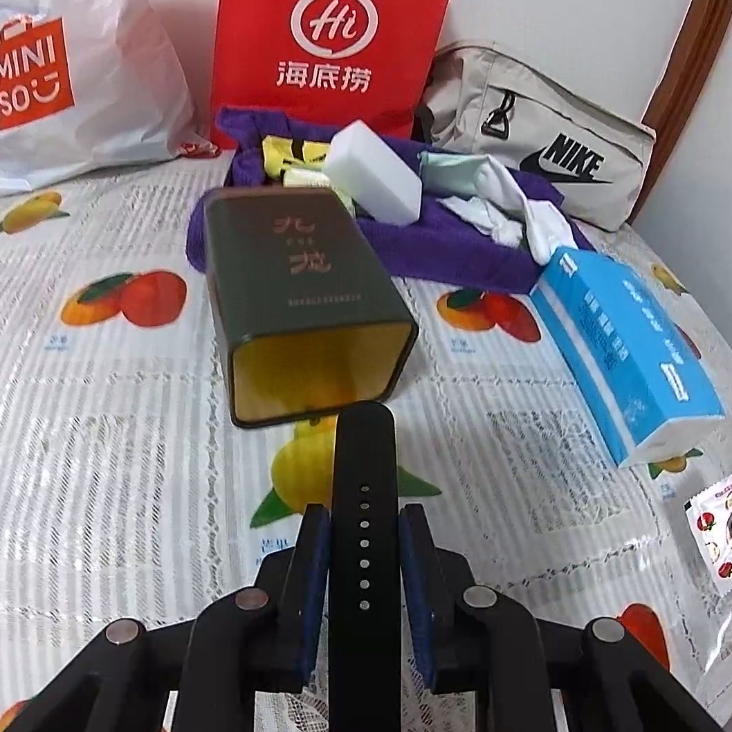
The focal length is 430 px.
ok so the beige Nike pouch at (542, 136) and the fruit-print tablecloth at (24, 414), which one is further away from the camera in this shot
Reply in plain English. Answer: It's the beige Nike pouch.
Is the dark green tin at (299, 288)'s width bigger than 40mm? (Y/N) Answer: Y
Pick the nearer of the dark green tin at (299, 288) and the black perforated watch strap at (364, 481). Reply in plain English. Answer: That would be the black perforated watch strap.
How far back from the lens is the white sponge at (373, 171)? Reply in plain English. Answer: Maybe 271mm.
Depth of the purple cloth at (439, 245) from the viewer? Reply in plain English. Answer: I'd say 274mm.
